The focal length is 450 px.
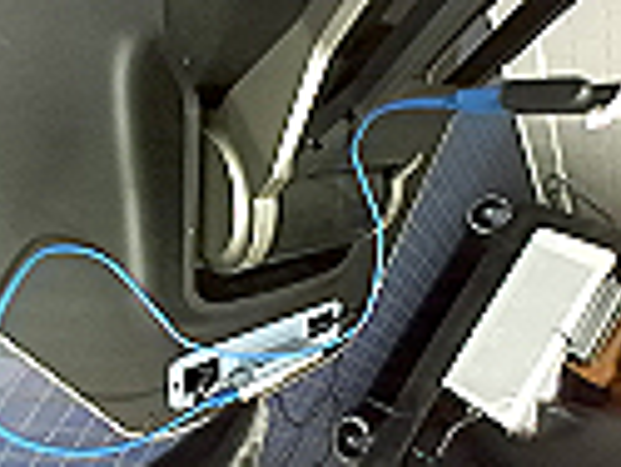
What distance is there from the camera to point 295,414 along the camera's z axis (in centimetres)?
122.6

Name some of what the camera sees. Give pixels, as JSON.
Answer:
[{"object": "blue cable", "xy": [375, 226]}]

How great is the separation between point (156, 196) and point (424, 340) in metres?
1.41

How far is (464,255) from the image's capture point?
157.6 centimetres

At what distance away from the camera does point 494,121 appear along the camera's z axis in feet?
4.57

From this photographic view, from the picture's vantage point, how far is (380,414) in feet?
4.75

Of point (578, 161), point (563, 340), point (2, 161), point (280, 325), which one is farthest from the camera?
point (578, 161)

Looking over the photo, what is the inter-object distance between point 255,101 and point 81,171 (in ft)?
0.44

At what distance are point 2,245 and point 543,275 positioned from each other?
50.34 inches

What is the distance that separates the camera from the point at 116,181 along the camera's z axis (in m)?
0.34

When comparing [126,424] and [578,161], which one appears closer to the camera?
[126,424]

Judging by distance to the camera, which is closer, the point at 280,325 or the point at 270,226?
the point at 270,226

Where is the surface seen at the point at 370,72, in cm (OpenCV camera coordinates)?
(3.4, -9.2, 25.5)

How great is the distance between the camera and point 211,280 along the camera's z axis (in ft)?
1.37

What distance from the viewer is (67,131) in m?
0.31

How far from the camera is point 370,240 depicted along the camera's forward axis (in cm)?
55.9

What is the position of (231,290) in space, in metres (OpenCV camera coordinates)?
(-0.073, 0.053, 0.413)

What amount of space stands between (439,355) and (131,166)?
44.74 inches
